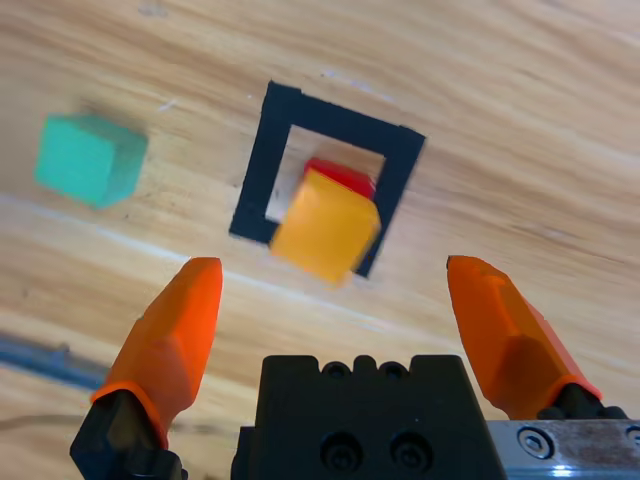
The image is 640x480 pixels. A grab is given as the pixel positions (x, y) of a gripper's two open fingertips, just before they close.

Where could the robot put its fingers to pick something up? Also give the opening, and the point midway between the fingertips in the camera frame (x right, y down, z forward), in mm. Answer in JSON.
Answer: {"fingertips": [[268, 197], [383, 237]], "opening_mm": 65, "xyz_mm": [4, -16, 211]}

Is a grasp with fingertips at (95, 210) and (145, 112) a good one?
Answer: Yes

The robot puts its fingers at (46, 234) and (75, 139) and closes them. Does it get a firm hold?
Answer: No

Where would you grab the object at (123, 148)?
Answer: [[106, 209], [126, 111]]

